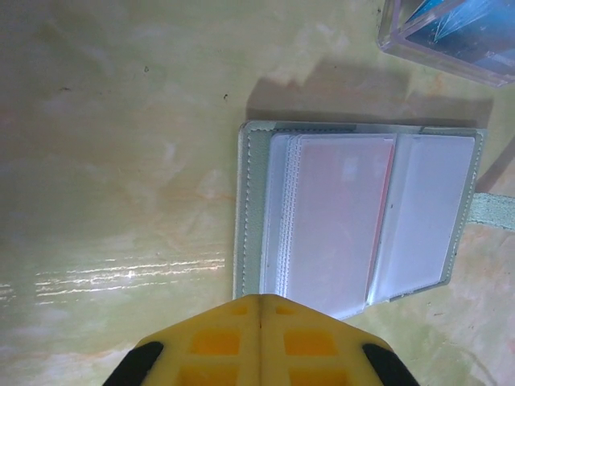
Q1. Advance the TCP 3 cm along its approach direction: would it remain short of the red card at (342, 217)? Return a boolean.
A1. True

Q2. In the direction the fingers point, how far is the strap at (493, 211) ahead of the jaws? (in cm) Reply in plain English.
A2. 10.7 cm from the fingertips.

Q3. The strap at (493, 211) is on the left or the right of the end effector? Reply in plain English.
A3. I'd say right.

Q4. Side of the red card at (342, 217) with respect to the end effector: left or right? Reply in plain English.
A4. It's right for the red card at (342, 217).

